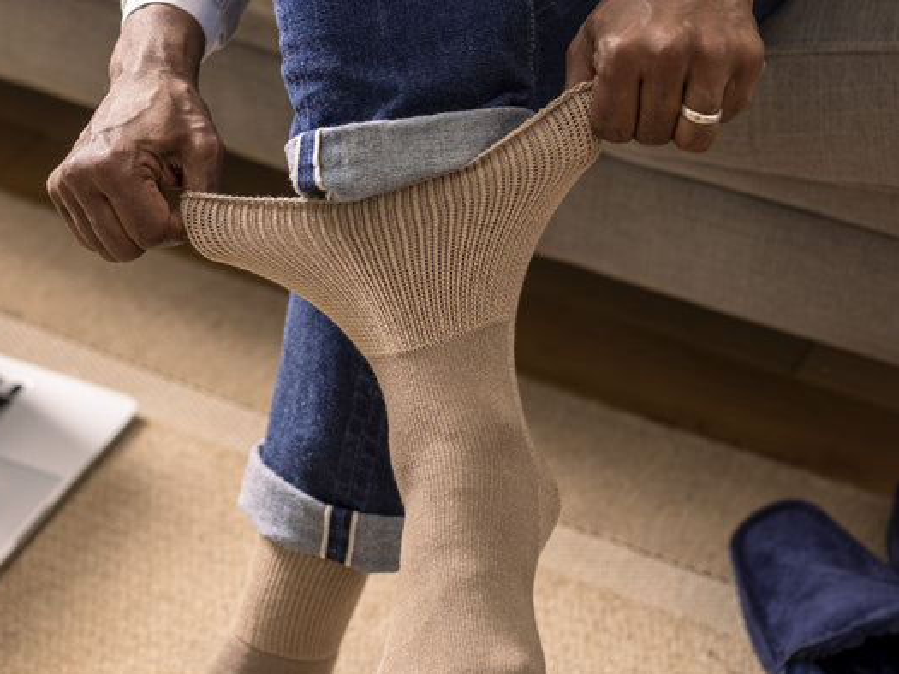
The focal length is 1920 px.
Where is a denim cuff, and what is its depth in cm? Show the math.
Position in the image: (392, 151)
Endpoints: (291, 173), (531, 113)
Size in pixels = sqrt((531 - 291)^2 + (173 - 113)^2) = 247 px
Actual size: about 13.8 cm
Depth = focal length * actual size / size in pixels = 1920 * 13.8 / 247 = 107.3 cm
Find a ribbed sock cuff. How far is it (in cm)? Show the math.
Position in the image: (297, 603)
Endpoints: (238, 606), (358, 597)
Size in pixels = sqrt((358 - 238)^2 + (606 - 597)^2) = 120 px
Actual size: about 7.7 cm
Depth = focal length * actual size / size in pixels = 1920 * 7.7 / 120 = 123.2 cm
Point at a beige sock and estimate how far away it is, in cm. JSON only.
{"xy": [444, 435], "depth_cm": 110.4}
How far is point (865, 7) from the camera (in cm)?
131.7
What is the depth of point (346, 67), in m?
1.07
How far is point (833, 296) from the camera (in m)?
1.48
